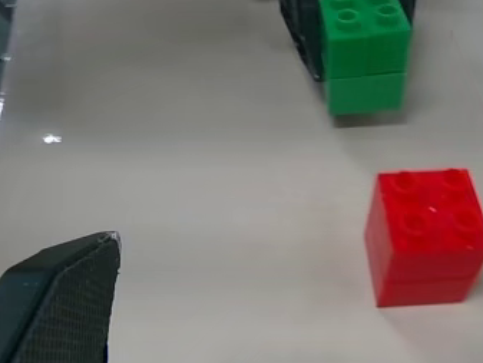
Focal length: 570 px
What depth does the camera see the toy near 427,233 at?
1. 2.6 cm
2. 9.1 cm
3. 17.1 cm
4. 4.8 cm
3
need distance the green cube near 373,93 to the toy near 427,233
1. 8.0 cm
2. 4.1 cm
1
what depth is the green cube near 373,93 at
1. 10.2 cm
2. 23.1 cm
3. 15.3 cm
2
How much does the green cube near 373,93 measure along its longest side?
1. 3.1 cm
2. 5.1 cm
1
